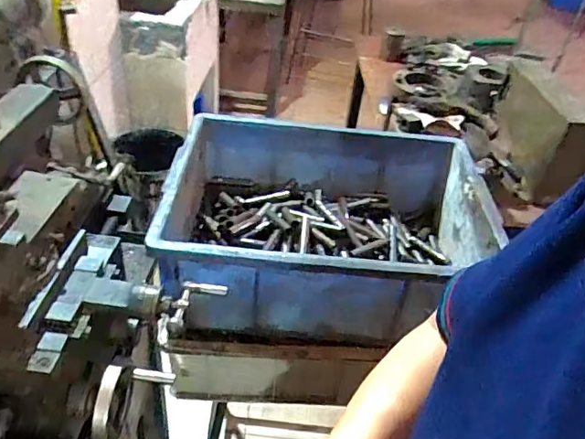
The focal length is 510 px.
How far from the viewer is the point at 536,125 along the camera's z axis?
1245 mm

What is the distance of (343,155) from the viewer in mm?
921

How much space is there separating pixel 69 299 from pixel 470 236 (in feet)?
1.885

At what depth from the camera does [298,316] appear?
0.729 m

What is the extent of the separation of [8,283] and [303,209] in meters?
0.491

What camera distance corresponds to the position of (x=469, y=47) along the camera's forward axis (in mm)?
1677

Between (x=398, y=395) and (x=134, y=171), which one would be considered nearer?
(x=398, y=395)

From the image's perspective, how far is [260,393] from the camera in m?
0.849

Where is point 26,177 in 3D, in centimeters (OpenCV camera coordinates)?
(-30.6, -4.8, 58.3)

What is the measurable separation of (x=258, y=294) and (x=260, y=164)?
309mm

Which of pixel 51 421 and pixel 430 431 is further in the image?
pixel 51 421

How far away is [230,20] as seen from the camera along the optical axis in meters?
2.563

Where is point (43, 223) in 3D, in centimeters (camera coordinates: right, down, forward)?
(-26.9, 0.4, 55.1)

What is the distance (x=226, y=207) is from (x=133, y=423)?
457 millimetres

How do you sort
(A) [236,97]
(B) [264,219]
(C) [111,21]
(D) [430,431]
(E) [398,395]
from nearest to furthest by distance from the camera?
1. (D) [430,431]
2. (E) [398,395]
3. (B) [264,219]
4. (C) [111,21]
5. (A) [236,97]

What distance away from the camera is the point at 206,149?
89.6cm

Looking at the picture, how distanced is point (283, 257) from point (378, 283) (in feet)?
0.438

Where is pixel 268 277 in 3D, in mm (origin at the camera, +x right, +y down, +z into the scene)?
(-32, 76, 673)

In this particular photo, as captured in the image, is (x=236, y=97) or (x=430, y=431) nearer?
(x=430, y=431)

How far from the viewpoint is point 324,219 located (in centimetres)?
85.8

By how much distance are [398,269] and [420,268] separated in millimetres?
29

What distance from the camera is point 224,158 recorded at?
920 mm

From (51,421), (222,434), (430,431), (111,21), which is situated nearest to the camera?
(430,431)
